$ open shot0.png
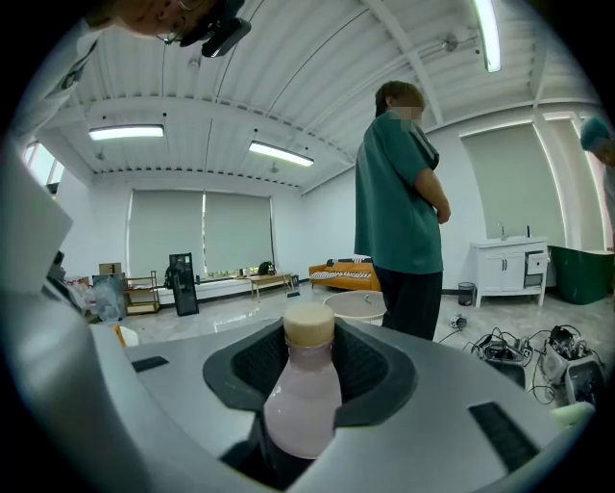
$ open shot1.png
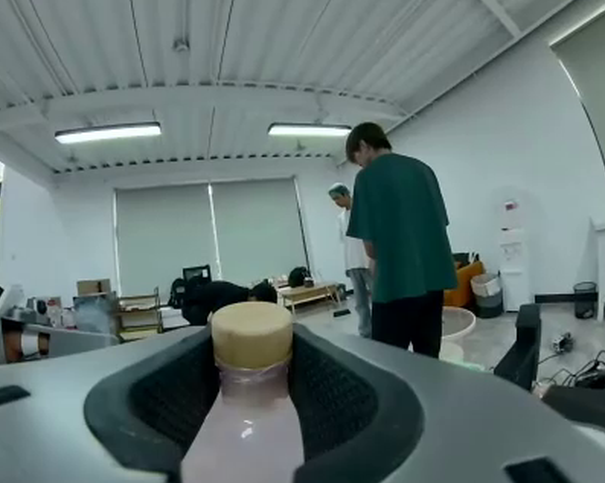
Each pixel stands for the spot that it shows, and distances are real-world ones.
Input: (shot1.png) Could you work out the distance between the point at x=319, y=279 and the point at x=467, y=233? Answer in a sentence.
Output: The real-world distance between the point at x=319, y=279 and the point at x=467, y=233 is approximately 2.75 meters.
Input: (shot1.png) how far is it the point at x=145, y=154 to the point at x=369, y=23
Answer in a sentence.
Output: The segment joining the point at x=145, y=154 and the point at x=369, y=23 has a length of 3.61 meters.
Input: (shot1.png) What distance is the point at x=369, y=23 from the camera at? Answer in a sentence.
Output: The camera is separated from the point at x=369, y=23 by 1.56 meters.
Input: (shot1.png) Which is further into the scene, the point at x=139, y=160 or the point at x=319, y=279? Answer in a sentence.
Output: Between the point at x=139, y=160 and the point at x=319, y=279, the one lying at greater depth is the point at x=319, y=279.
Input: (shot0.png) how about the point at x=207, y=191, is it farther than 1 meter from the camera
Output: yes
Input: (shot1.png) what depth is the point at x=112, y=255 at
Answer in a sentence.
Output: The point at x=112, y=255 appears at a camera distance of 3.11 meters.
